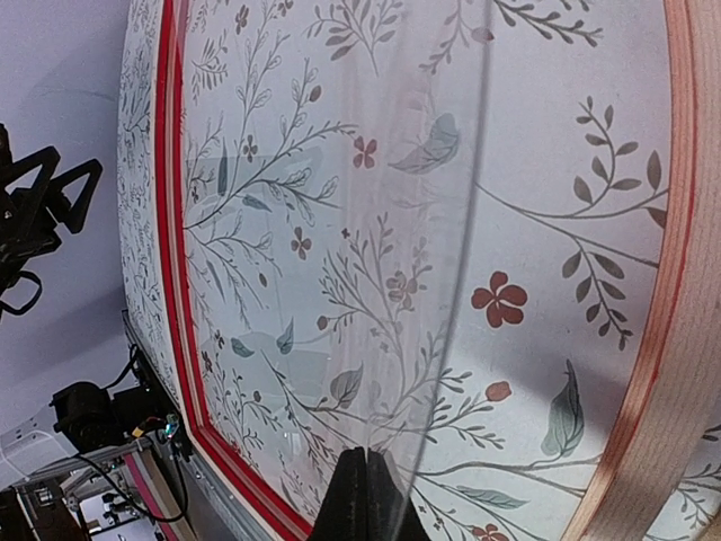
**So how far away from us is the point at <488, 423> in this picture?**
About 0.113 metres.

**what depth is the point at <144, 337> at**
The camera is 0.474 metres from the point at <144, 337>.

**Which would the camera see as farther away: the point at <580, 512> or the point at <125, 525>?**
The point at <125, 525> is deeper.

**For the log: distance between the point at <423, 219> and the point at <488, 423>?**
Around 0.069 metres.

**need distance the point at <125, 525> to the point at <144, 337>**
I'd say 3.832 metres.

